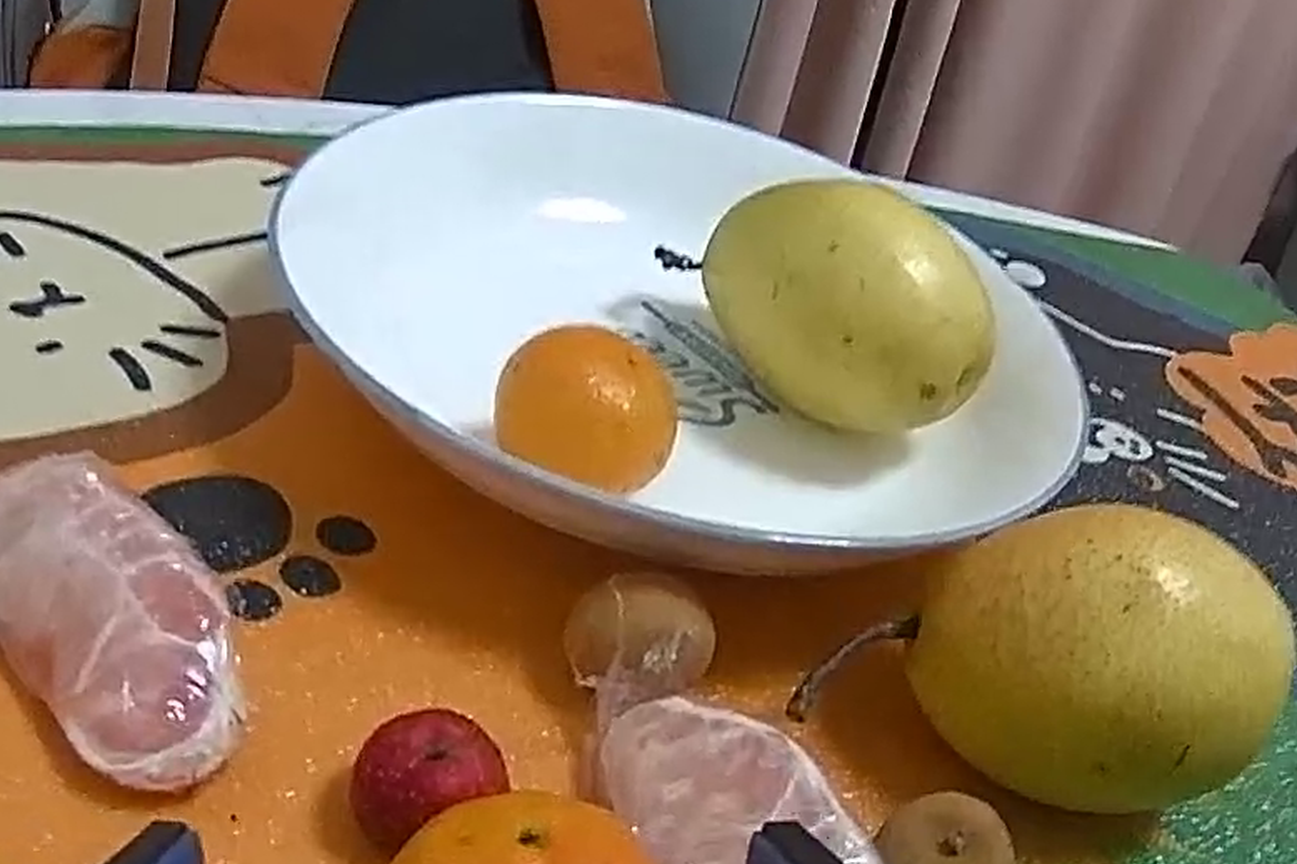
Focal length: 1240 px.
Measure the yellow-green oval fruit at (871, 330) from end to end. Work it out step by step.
Real span ≈ 7.0 cm
Edges: (769, 187), (936, 421)
Span in pixels = √((936 - 769)² + (421 - 187)²) = 287 px
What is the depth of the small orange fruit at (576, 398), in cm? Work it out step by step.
Real span ≈ 4.0 cm
Edges: (502, 371), (676, 436)
Span in pixels = √((676 - 502)² + (436 - 371)²) = 186 px
Depth = focal length · real span / span in pixels = 1240 · 4.0 / 186 = 26.7 cm
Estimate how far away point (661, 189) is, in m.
0.375
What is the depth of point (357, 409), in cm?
30.4
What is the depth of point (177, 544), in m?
0.222
